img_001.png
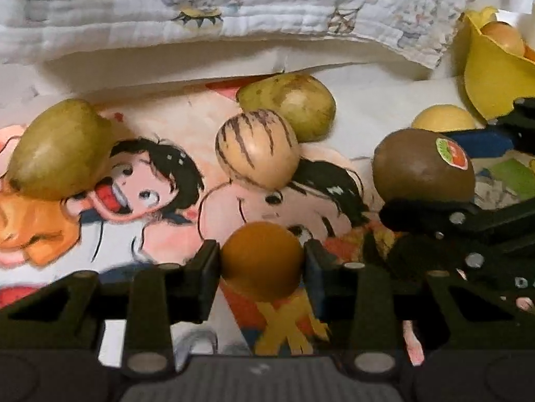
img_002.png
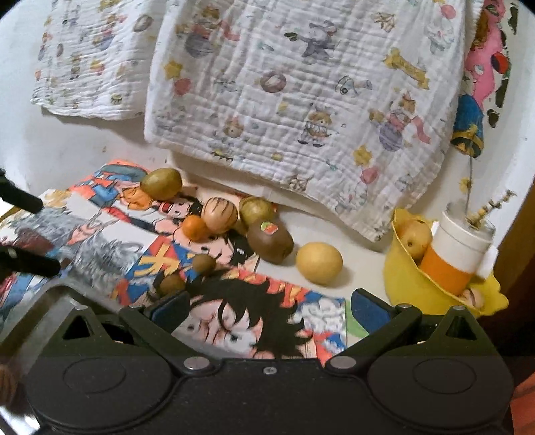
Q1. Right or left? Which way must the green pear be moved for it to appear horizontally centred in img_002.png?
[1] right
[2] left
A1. [1]

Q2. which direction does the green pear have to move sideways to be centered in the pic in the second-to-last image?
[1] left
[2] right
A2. [2]

